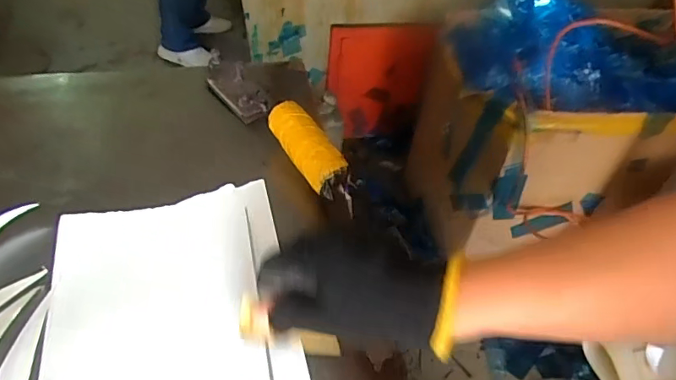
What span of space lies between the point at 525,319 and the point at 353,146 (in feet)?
4.185

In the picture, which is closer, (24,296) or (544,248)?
(544,248)

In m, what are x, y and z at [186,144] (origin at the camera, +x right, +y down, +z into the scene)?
(-0.166, -0.049, 0.538)

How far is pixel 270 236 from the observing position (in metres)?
0.423

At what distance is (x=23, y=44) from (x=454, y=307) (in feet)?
5.605

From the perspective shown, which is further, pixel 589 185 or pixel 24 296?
pixel 589 185

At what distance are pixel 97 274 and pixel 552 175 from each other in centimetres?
90.7

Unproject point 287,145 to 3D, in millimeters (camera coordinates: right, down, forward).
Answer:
(-45, -40, 443)

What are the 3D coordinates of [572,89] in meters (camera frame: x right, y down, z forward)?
(0.470, -0.201, 0.987)

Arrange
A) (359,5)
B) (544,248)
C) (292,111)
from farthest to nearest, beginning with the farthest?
(359,5) → (292,111) → (544,248)

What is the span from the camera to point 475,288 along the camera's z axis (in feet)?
0.971

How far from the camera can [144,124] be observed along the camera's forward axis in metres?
0.522

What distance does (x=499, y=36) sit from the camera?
1093mm

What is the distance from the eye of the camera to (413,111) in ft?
4.982

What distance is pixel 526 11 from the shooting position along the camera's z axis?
111.4 cm

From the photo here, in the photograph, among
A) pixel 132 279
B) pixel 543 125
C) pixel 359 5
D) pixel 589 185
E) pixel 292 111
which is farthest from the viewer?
pixel 359 5

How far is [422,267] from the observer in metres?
0.335

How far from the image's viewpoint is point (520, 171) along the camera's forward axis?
1004 millimetres

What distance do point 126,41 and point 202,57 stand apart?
0.249 meters

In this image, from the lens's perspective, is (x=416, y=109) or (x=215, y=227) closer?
(x=215, y=227)

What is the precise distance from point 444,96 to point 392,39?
0.235m

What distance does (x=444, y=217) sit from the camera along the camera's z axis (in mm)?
1259

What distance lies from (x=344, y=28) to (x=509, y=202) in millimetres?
578
